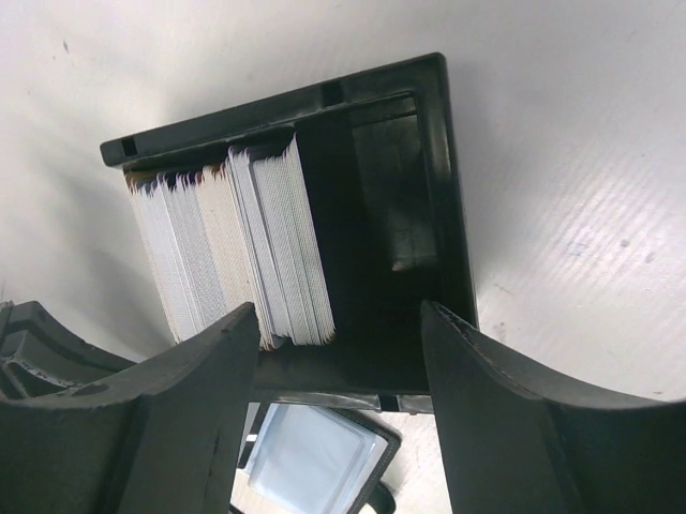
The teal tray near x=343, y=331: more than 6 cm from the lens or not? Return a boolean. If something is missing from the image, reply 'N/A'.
N/A
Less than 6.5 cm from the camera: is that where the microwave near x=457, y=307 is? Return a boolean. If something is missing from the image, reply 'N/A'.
N/A
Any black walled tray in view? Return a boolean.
True
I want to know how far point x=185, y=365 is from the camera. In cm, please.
8.8 cm.
